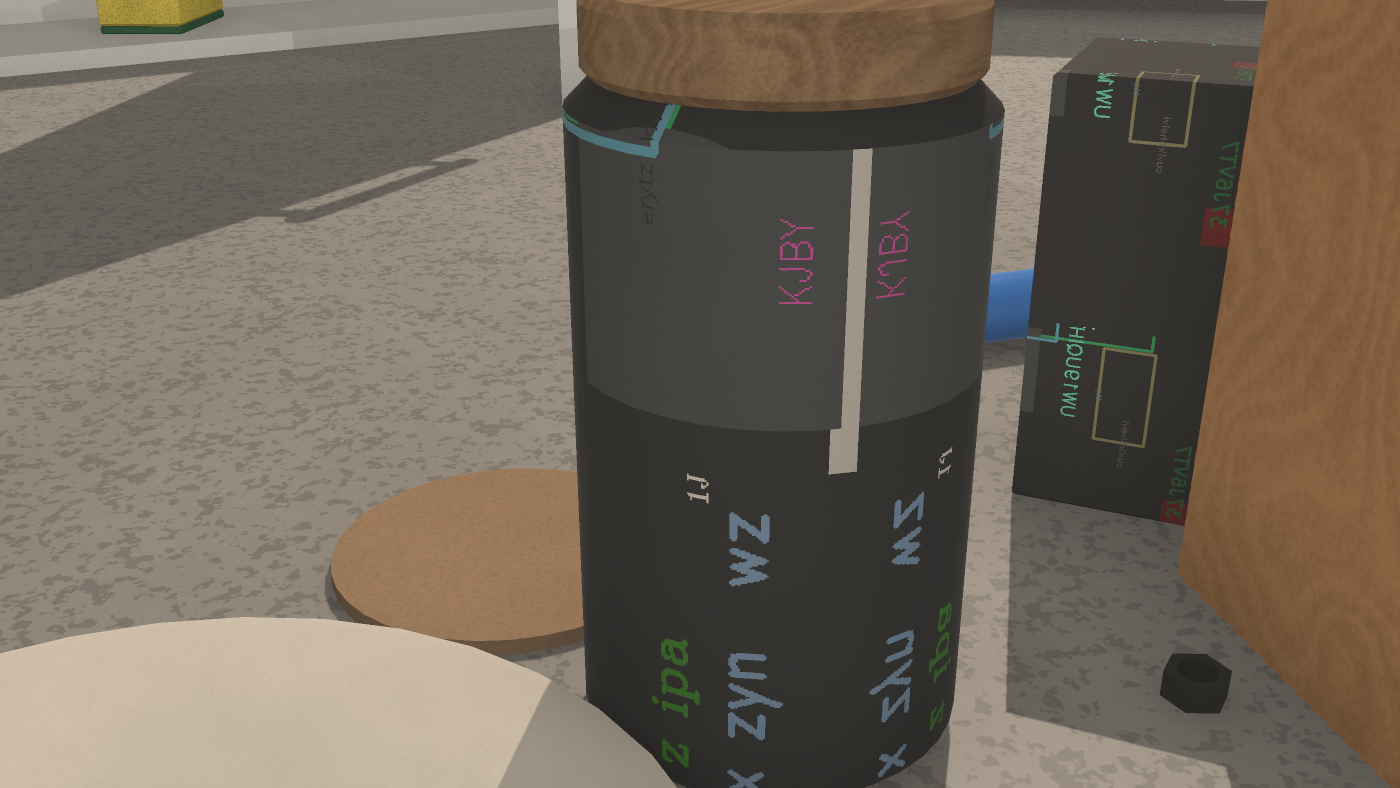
(1) Need depth of the jar at pixel (778, 373) from the camera.
(1) 8.9 inches
(2) 5.0 inches
(3) 15.7 inches
Solution: 1
(2) need distance the coaster at pixel (470, 561) to the jar at pixel (778, 373)
(1) 5.8 inches
(2) 3.0 inches
(3) 11.3 inches
(4) 22.0 inches
Solution: 1
(3) Kindly provide the distance between the nut at pixel (1195, 683) and the spot at pixel (399, 419).
(1) 4.5 inches
(2) 6.7 inches
(3) 10.0 inches
Solution: 3
